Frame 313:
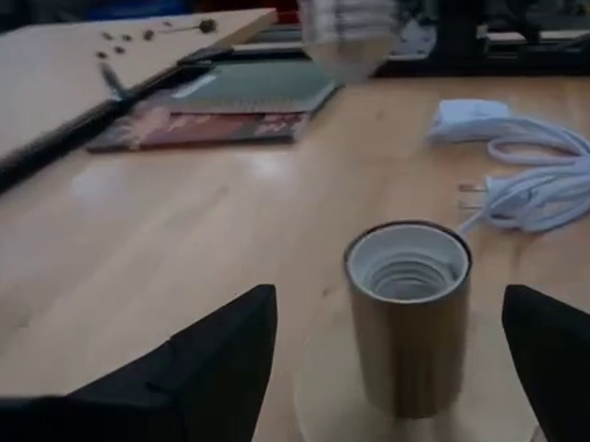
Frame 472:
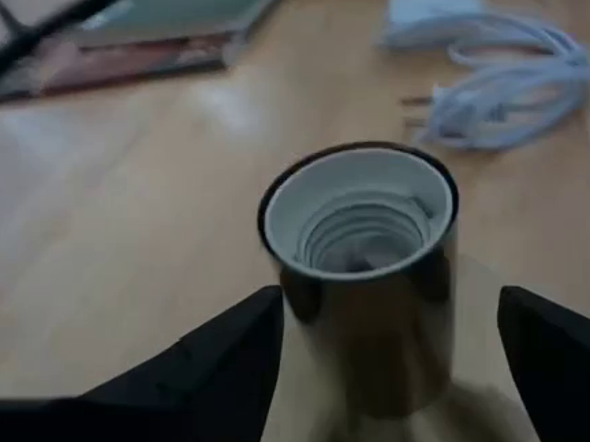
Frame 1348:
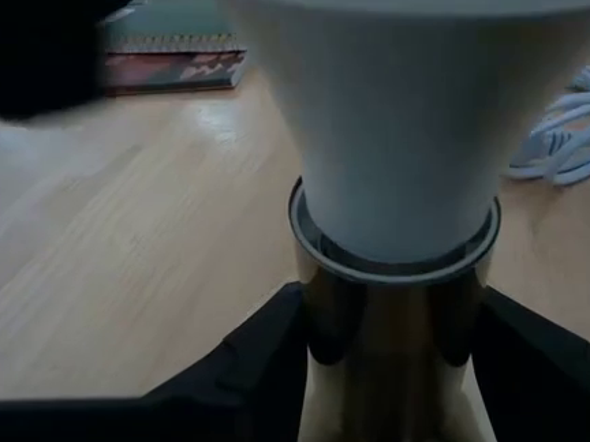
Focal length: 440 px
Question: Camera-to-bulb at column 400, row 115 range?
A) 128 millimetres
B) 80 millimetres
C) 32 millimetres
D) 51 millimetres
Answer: D)

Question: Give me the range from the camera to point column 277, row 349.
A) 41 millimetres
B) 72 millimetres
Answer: B)

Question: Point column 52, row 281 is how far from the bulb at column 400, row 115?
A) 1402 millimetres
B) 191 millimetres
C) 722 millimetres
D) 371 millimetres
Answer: B)

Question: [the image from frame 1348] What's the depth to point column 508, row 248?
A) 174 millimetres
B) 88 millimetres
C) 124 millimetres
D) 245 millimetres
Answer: A)

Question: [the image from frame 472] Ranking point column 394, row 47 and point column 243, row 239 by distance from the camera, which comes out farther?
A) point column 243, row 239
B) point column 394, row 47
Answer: B)

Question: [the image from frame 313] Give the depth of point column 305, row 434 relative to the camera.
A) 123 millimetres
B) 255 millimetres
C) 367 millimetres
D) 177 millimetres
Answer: D)

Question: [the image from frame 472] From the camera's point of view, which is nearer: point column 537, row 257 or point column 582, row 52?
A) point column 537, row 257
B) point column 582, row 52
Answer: A)

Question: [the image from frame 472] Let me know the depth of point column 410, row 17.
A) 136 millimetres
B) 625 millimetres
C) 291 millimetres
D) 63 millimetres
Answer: C)

